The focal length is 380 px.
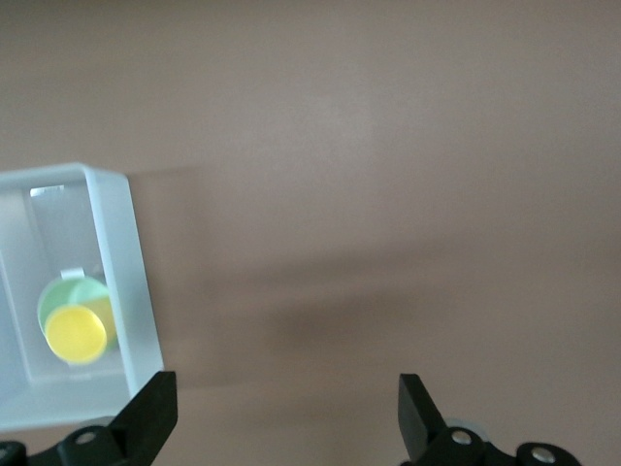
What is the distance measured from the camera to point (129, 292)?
0.506 metres

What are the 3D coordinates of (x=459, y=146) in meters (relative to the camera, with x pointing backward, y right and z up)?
(-0.511, 0.199, 0.124)

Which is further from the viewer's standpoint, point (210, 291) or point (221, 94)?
point (210, 291)

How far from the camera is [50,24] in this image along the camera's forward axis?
512 millimetres

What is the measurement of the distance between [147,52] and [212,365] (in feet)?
1.517

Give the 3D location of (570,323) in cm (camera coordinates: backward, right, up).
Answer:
(-54.3, 37.4, -12.6)

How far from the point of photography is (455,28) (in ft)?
1.600

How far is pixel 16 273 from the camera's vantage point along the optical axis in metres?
0.572

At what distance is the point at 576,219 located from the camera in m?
0.519

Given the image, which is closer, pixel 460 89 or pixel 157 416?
pixel 157 416

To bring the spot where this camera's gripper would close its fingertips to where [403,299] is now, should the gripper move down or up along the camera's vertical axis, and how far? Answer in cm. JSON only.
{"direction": "down", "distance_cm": 2.9}

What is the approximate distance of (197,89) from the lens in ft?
1.692

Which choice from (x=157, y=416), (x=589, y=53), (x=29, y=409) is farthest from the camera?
(x=29, y=409)

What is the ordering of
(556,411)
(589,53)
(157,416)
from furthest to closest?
(556,411)
(589,53)
(157,416)

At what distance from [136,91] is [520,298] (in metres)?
0.620

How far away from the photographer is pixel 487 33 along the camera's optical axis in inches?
19.17

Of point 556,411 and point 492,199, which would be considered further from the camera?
point 556,411

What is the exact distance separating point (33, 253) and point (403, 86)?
23.39 inches

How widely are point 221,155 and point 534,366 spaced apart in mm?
552

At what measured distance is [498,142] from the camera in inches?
20.00

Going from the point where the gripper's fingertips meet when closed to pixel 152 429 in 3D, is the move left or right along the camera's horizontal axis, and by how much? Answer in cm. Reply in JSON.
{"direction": "left", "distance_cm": 4.5}

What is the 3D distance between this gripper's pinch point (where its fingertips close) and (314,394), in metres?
0.454

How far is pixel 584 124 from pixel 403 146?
24.2 centimetres

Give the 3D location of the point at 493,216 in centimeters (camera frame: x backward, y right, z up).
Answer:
(-52.4, 25.2, 3.0)

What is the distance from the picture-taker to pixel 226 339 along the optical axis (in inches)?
22.54

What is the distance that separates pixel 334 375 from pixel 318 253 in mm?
191

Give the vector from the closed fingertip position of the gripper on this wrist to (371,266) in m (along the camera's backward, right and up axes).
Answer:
(-0.379, 0.093, 0.020)
